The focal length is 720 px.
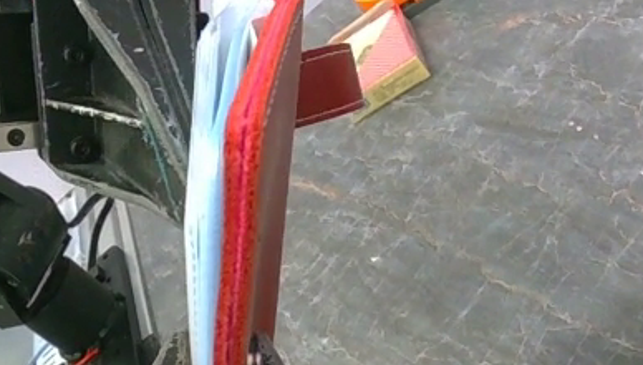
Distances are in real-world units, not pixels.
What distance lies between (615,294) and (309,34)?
1.479 feet

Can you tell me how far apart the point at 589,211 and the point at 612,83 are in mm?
91

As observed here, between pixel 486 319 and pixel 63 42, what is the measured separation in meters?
0.24

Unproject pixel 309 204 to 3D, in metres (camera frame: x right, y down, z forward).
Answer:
(-0.010, 0.017, 0.516)

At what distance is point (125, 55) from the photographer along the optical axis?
196 millimetres

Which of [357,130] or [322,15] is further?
[322,15]

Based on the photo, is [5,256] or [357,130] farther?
[357,130]

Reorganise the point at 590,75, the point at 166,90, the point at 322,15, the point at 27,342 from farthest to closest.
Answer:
1. the point at 322,15
2. the point at 27,342
3. the point at 590,75
4. the point at 166,90

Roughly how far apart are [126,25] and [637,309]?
24.2cm

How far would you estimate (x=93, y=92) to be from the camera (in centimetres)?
22.6

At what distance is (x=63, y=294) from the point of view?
1.669ft

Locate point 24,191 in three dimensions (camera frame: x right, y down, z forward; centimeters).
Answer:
(-21.2, 0.6, 49.1)

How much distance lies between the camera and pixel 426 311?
0.38 m

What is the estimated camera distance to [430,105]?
51.2 centimetres

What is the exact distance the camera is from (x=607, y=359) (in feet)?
1.01

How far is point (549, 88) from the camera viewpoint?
1.479 feet

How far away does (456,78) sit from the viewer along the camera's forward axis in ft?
1.69

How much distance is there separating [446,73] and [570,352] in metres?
0.26

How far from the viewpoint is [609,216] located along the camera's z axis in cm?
36.1

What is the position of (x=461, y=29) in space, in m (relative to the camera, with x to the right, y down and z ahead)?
(0.099, -0.110, 0.556)

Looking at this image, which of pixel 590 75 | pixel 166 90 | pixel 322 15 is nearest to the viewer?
pixel 166 90

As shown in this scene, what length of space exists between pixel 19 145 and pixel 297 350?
23.3cm

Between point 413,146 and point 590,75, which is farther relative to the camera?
point 413,146
